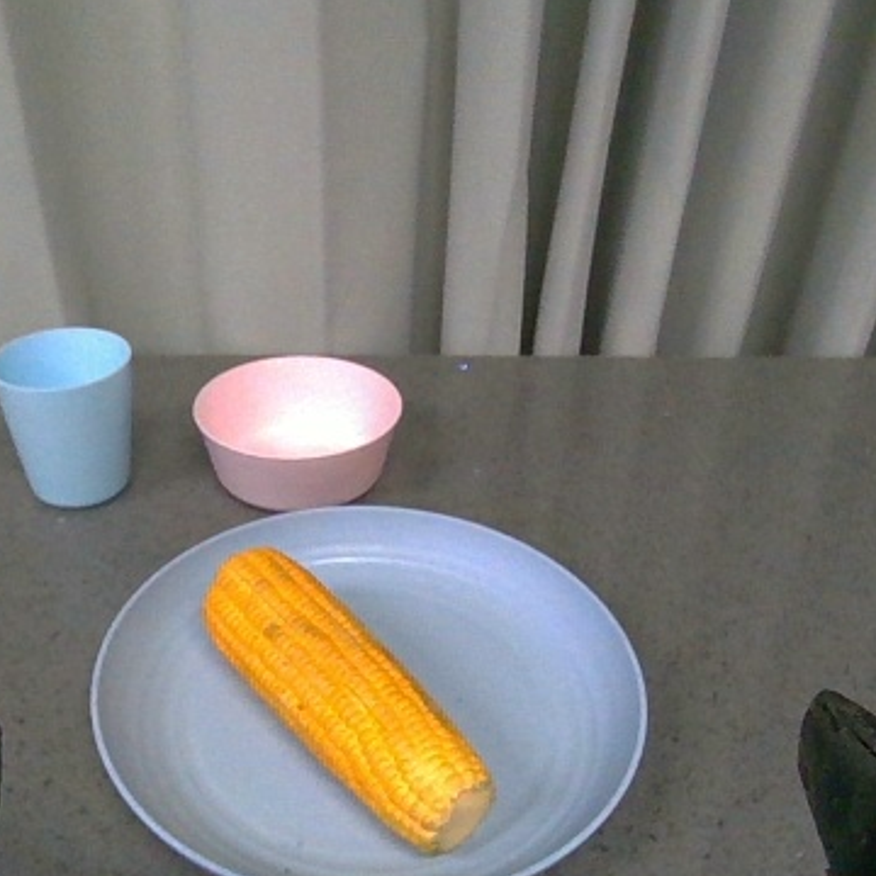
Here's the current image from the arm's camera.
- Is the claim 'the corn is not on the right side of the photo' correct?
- yes
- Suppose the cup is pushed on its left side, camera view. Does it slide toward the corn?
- yes
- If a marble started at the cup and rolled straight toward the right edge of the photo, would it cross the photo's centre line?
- yes
